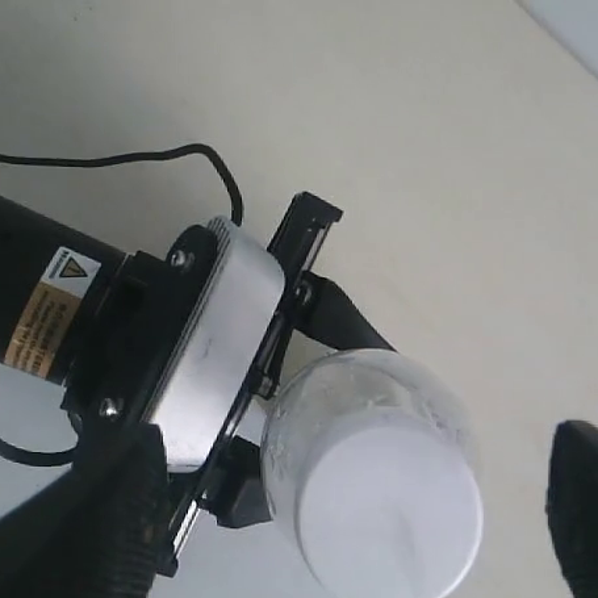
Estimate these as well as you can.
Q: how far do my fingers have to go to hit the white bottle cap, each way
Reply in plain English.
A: 0.1 in to the right, 0.9 in down and 0.4 in forward to reach the white bottle cap.
